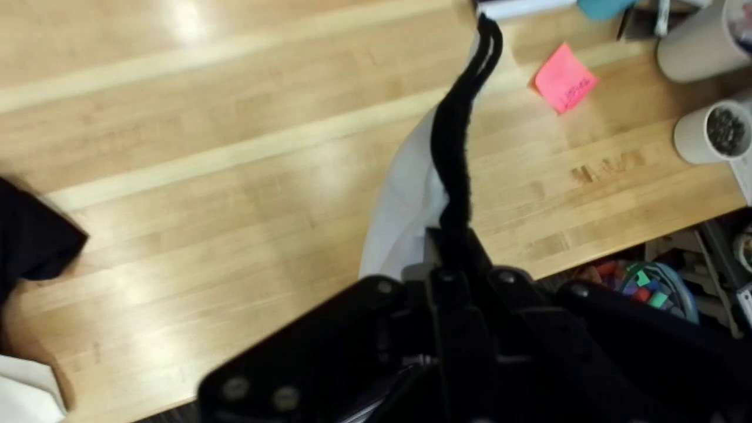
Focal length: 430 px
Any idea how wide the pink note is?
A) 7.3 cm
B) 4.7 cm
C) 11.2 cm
A
